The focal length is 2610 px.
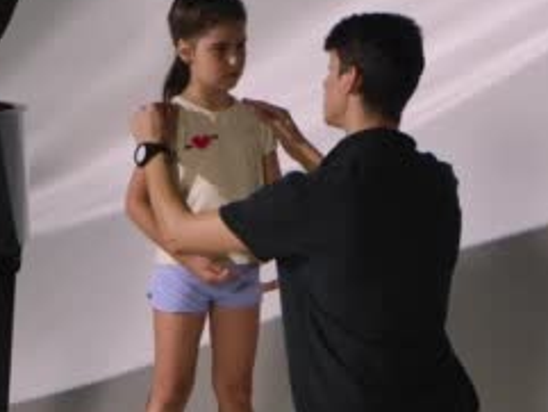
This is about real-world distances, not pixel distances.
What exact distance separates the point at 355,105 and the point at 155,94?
1651 mm

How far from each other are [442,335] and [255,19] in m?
1.57

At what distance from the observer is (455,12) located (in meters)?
5.05

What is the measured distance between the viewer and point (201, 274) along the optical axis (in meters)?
3.94

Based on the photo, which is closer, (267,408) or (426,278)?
(426,278)

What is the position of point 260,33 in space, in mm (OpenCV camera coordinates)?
(-27, -347, 5250)

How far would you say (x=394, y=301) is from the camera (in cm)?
374

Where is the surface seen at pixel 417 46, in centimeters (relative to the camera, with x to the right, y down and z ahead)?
(21, -23, 382)

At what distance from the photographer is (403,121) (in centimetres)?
492

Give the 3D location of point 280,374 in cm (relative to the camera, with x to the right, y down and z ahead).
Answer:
(1, 32, 500)

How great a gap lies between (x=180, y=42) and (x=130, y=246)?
4.61ft

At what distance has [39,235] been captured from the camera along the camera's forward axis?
539 cm

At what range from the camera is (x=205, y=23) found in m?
3.93

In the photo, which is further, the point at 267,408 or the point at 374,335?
the point at 267,408

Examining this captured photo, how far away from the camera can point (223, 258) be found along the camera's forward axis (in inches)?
158

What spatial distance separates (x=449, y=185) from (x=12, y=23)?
186 centimetres

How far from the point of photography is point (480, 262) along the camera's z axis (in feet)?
15.8

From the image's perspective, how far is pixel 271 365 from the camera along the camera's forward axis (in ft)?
16.4

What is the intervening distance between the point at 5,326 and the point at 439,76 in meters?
1.09

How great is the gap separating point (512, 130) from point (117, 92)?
938mm
